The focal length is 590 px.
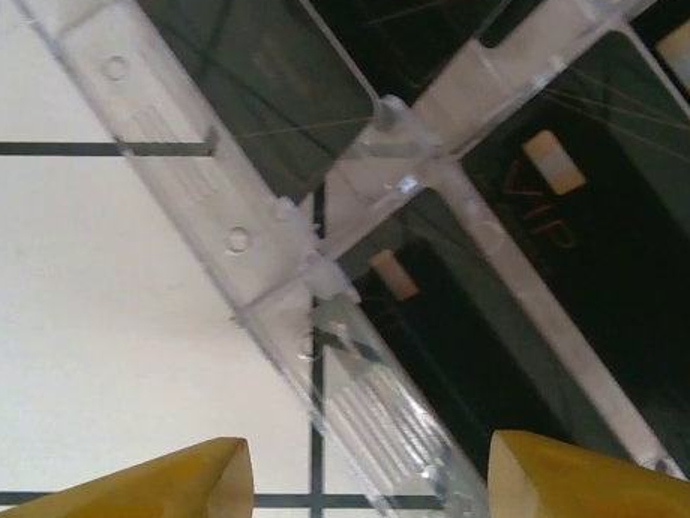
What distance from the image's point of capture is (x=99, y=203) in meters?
0.17

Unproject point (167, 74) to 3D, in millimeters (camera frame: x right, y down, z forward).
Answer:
(-52, -54, 173)

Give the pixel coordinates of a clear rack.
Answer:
(393, 174)

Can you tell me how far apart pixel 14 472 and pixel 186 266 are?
0.250 ft

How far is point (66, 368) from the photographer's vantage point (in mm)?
171

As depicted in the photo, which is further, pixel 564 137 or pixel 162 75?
pixel 162 75

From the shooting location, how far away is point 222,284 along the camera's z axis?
0.17 metres

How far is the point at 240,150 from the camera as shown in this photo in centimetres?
13.6

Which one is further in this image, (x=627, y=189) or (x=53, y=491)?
(x=53, y=491)

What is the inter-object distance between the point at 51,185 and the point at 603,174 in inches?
5.88

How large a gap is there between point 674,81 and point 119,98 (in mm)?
145

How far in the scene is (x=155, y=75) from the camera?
6.81 inches

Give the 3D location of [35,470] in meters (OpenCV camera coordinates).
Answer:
(-0.088, 0.060, 0.170)

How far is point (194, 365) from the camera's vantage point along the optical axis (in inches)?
6.72

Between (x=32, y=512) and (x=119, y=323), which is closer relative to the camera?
(x=32, y=512)

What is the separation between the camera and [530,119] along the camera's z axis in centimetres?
9.7

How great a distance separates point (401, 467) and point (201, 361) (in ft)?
0.21

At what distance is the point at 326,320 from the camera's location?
0.17 meters

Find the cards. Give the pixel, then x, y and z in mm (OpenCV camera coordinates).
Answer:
(267, 32), at (-15, -44, 115)
